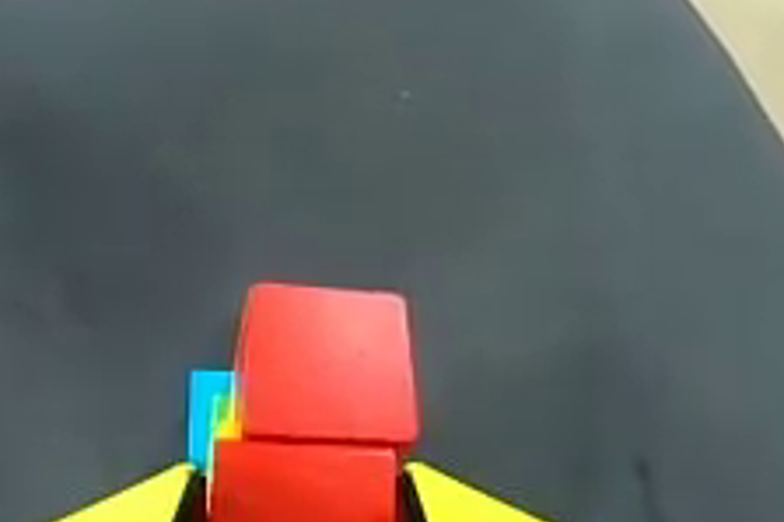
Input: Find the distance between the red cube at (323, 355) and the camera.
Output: 11.9 cm.
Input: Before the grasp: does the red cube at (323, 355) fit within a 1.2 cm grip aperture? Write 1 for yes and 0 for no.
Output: 0
